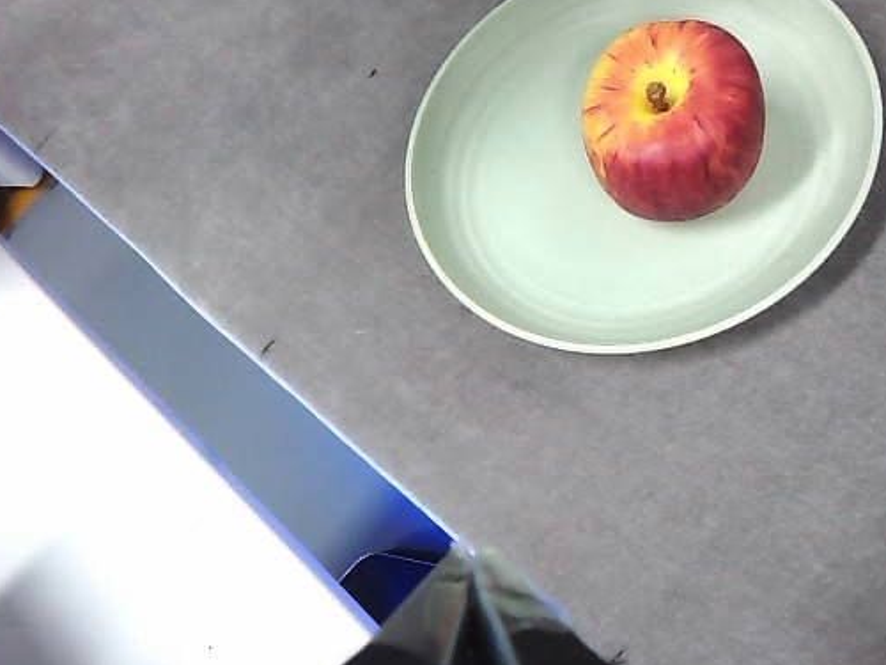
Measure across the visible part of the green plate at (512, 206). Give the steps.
Actual span ~ 19.5 cm
Edge pixels: (404, 173), (874, 173)
Span in pixels = 874 - 404 = 470 px
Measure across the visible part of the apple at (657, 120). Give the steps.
Actual span ~ 6.7 cm
Edge pixels: (582, 120), (764, 120)
Span in pixels = 764 - 582 = 182 px
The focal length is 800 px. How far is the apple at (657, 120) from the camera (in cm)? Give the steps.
Depth = focal length * actual span / span in pixels = 800 * 6.7 / 182 = 29.5 cm
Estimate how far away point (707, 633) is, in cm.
29.6
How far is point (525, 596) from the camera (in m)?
0.112
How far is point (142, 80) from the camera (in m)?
0.470
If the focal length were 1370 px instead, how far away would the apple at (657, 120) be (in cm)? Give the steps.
Depth = focal length * actual span / span in pixels = 1370 * 6.7 / 182 = 50.4 cm
